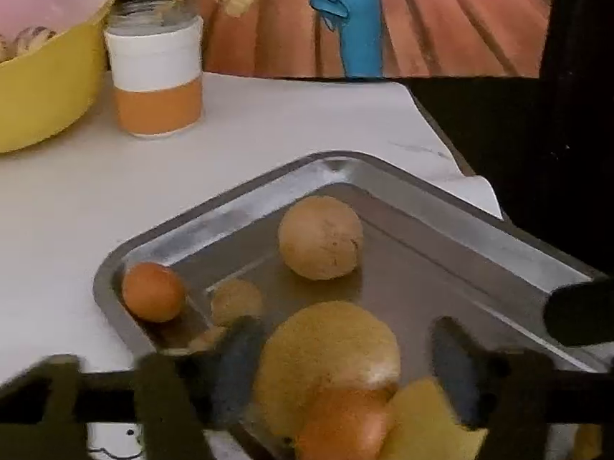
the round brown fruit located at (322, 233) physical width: 45 millimeters
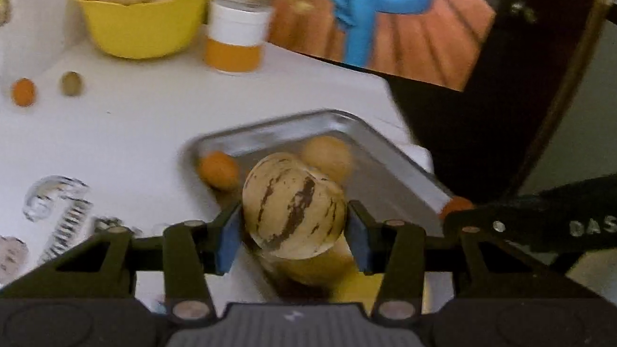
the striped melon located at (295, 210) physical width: 43 millimeters
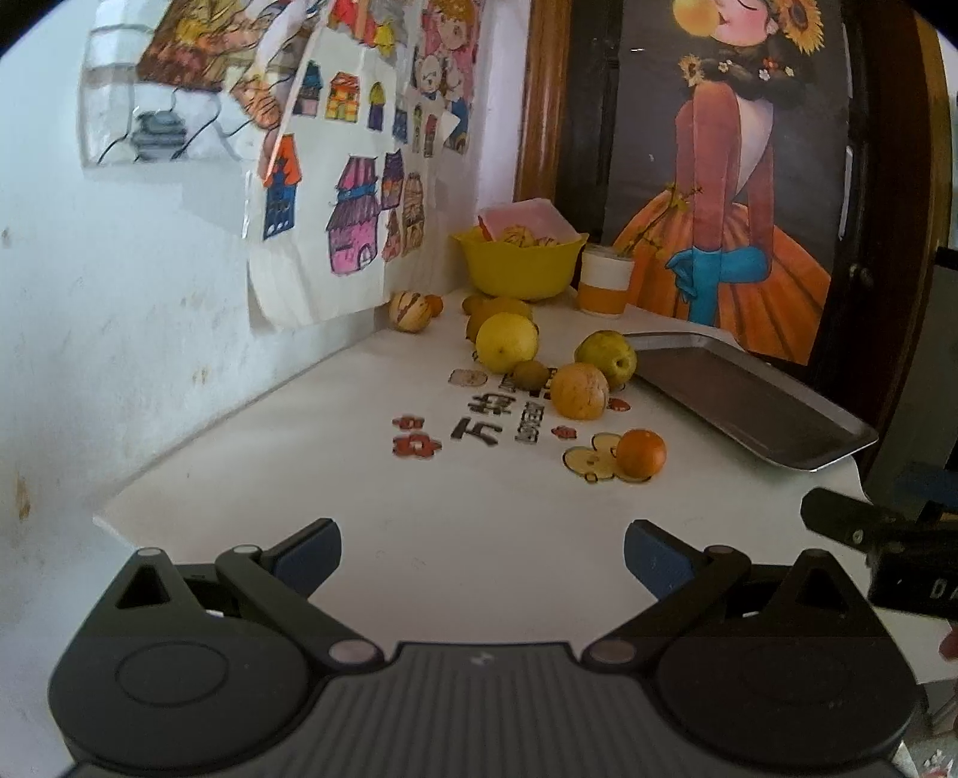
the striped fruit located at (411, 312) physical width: 47 millimeters
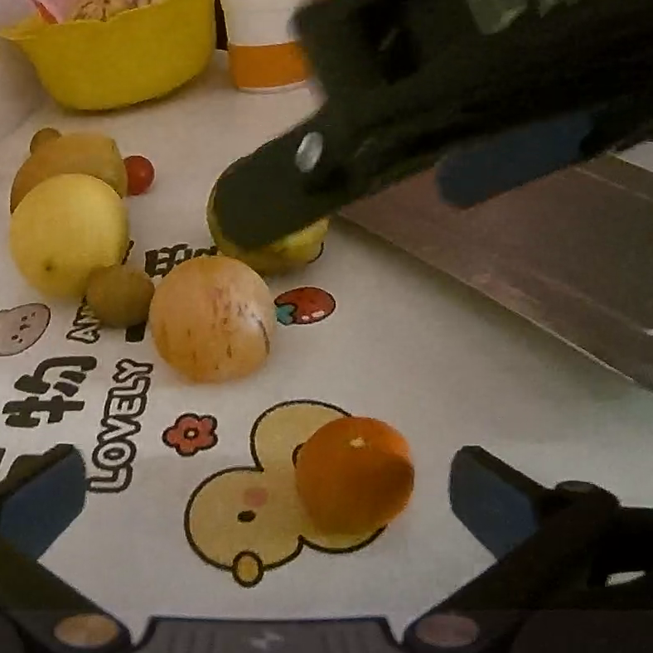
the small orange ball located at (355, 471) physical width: 32 millimeters
